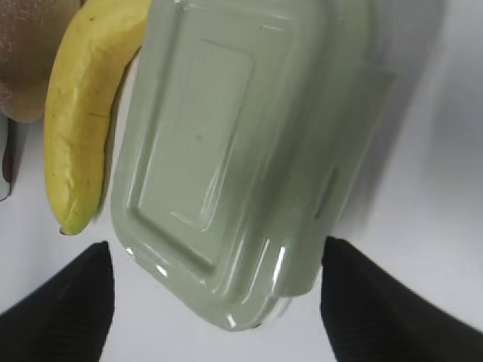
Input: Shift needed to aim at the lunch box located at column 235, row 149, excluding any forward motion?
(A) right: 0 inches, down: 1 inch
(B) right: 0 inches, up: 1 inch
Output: (B) right: 0 inches, up: 1 inch
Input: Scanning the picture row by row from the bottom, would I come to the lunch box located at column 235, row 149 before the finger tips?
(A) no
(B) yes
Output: (A) no
